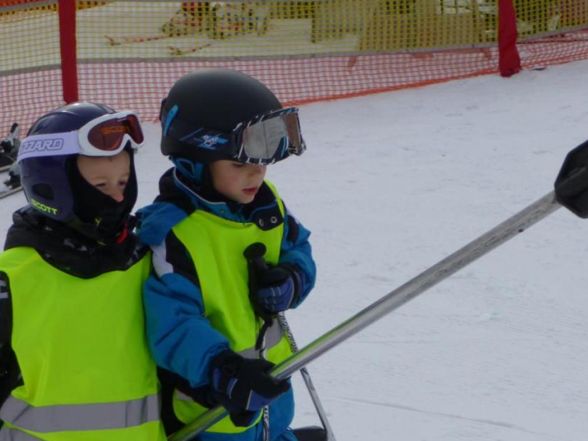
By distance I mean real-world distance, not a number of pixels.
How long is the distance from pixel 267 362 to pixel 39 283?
52 centimetres

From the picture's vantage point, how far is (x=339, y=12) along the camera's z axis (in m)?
17.8

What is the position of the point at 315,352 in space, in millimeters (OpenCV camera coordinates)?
(44, 276, 5105)

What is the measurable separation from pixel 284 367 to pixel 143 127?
10925 mm

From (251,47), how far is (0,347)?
1307 centimetres

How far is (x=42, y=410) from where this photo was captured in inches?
209

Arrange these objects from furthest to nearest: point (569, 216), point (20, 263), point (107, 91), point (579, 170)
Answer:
point (107, 91) > point (569, 216) > point (20, 263) > point (579, 170)

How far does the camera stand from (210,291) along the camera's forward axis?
5.51 meters

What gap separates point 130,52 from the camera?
1899 centimetres

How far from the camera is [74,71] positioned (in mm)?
15626

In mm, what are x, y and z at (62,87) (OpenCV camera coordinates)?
(-1534, -882, 16229)

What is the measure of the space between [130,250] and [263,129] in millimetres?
413

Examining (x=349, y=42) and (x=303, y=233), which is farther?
(x=349, y=42)

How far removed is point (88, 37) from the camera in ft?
65.3

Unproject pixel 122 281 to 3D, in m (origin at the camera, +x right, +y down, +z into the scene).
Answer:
(-0.38, 0.13, 5.40)

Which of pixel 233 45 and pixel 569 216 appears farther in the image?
pixel 233 45

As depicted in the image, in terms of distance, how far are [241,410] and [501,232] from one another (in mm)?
1139

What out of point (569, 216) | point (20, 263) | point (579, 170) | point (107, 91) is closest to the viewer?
point (579, 170)

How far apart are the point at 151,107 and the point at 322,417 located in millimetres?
10699

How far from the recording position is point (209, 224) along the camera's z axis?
558cm

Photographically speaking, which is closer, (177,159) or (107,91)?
(177,159)

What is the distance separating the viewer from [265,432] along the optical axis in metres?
5.68

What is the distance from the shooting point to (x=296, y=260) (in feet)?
19.4
